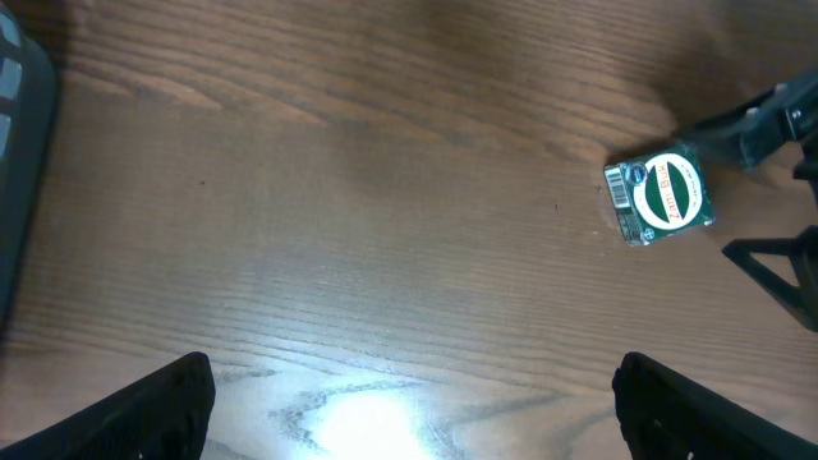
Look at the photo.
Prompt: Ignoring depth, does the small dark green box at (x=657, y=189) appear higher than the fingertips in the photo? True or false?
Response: true

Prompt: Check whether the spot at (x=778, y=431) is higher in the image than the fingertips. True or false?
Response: false

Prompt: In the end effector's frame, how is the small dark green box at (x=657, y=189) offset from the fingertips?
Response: right by 18.2 cm; down by 3.5 cm; forward by 22.0 cm

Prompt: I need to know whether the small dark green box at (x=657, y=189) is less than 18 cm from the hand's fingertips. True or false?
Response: false

